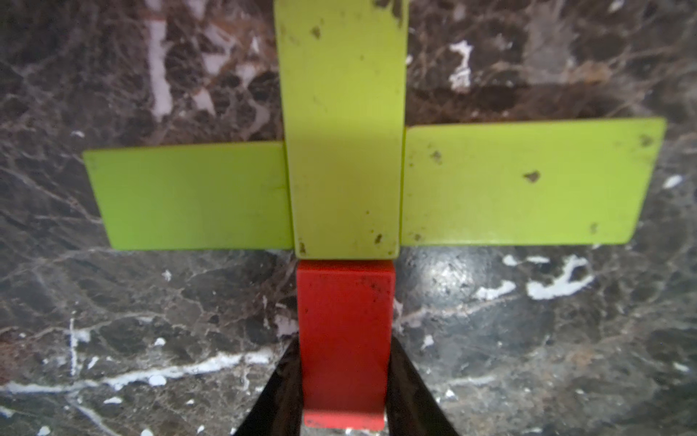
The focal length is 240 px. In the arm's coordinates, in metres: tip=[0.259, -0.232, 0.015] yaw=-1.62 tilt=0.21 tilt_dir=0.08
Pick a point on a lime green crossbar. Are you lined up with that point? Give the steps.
Lime green crossbar: at (550, 182)
Going straight down, the gripper lands at: (342, 349)
Gap right in the picture: about 0.053 m
Gap up in the picture: about 0.064 m
Picture right, in the arm's axes = (cos(yaw), sin(yaw)) = (cos(-1.62), sin(-1.62)) = (-0.049, -0.999)
Picture up, in the arm's axes = (-sin(yaw), cos(yaw)) = (0.999, -0.049)
Move = gap right * picture right + gap up * picture up = 0.053 * (-0.049, -0.999) + 0.064 * (0.999, -0.049) = (0.061, -0.056) m
Target = tip + move = (0.259, -0.232) + (0.061, -0.056) = (0.320, -0.288) m
Length of the move = sqrt(0.061^2 + (-0.056)^2) = 0.083 m
Lined up (within 0.02 m)? 0.083 >= 0.02, so no
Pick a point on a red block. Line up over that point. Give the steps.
Red block: at (345, 289)
Going straight down, the gripper lands at: (342, 349)
Gap right in the picture: about 0.001 m
Gap up in the picture: about 0.034 m
Picture right, in the arm's axes = (cos(yaw), sin(yaw)) = (cos(-1.62), sin(-1.62)) = (-0.049, -0.999)
Picture up, in the arm's axes = (-sin(yaw), cos(yaw)) = (0.999, -0.049)
Move = gap right * picture right + gap up * picture up = 0.001 * (-0.049, -0.999) + 0.034 * (0.999, -0.049) = (0.034, -0.003) m
Target = tip + move = (0.259, -0.232) + (0.034, -0.003) = (0.293, -0.235) m
Length of the move = sqrt(0.034^2 + (-0.003)^2) = 0.034 m
Lined up before moving (within 0.02 m)? 0.034 >= 0.02, so no
